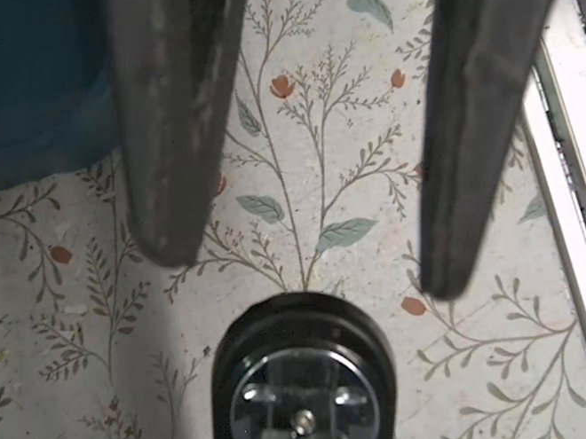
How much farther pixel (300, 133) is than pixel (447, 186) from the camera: 22 cm.
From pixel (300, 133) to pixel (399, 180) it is 5 cm.
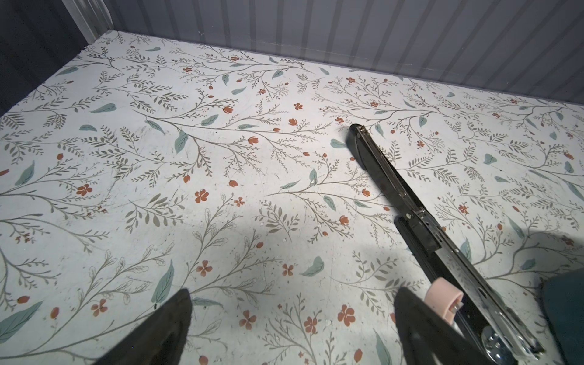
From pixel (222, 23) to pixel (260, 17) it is 8 cm.
